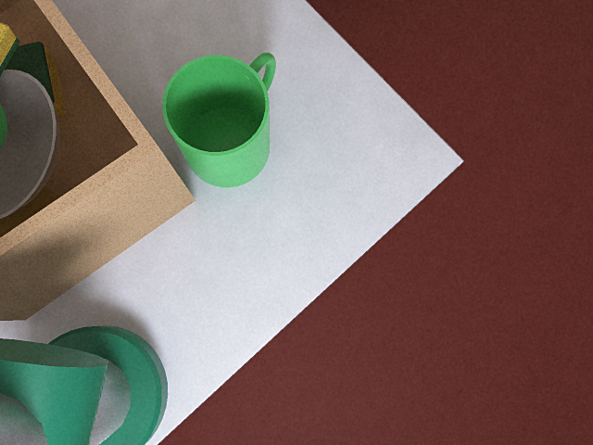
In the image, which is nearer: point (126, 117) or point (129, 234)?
point (126, 117)

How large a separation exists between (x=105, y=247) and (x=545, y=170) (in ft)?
3.748

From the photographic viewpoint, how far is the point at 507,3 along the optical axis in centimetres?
135.5

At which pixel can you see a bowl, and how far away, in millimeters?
[16, 159], 453 millimeters

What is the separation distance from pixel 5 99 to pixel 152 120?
13.6 centimetres

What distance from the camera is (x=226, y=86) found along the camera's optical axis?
1.599 ft

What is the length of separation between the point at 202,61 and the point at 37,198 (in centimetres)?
19.0

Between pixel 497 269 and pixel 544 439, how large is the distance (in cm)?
39.0

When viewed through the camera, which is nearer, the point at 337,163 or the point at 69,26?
the point at 69,26

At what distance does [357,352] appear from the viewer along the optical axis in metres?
1.184

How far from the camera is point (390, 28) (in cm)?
132.8

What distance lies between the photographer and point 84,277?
1.642 ft

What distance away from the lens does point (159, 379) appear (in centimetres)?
46.0

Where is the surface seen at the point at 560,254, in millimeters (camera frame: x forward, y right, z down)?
(1245, 628, 76)

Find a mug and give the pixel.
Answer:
[221,117]

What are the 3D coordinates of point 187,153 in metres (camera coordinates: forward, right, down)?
(0.438, -0.093, -0.059)

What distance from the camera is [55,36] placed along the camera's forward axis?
0.542 meters

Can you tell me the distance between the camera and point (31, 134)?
45.2 centimetres
